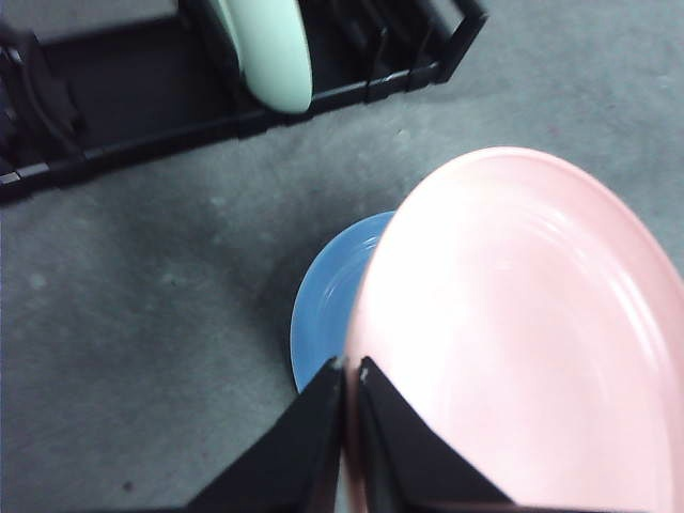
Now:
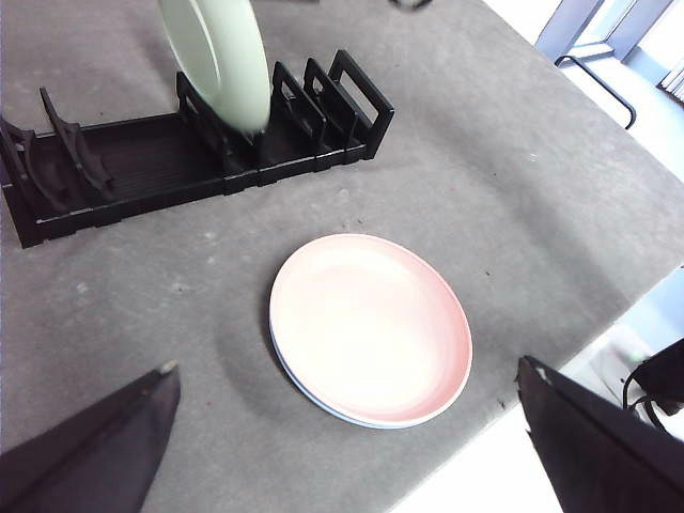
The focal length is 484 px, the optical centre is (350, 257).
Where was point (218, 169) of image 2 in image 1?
[230, 103]
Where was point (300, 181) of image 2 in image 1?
[345, 117]
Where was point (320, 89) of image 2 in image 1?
out of view
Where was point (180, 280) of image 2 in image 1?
[173, 269]
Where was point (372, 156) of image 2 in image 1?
[447, 78]
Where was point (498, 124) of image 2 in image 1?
[621, 31]
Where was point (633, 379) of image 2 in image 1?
out of view
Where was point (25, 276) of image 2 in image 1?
out of view
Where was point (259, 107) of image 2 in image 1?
[281, 20]
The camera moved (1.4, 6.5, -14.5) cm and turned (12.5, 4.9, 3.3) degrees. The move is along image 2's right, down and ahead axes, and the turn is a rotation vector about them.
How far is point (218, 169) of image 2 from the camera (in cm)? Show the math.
Same point in image 1: (230, 103)
Lens distortion: small
Without the rotation = (230, 103) rotated by (-12.5, -4.9, -3.3) degrees = (185, 219)
Shift in y = 219 − 169 = 50 px
Pixels from centre = 219 − 257 = -38 px
Depth = (focal length × move down − pixels from centre × move ahead) / shift = (484 × 6.5 − (-38) × (-14.5)) / 50 = (3146 − 551) / 50 = 2595 / 50 = 51.9 cm
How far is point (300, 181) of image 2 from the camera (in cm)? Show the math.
Same point in image 1: (345, 117)
Lens distortion: small
Without the rotation = (345, 117) rotated by (-12.5, -4.9, -3.3) degrees = (299, 228)
Shift in y = 228 − 181 = 47 px
Pixels from centre = 228 − 257 = -29 px
Depth = (focal length × move down − pixels from centre × move ahead) / shift = (484 × 6.5 − (-29) × (-14.5)) / 47 = (3146 − 420.5) / 47 = 2725.5 / 47 = 58.0 cm
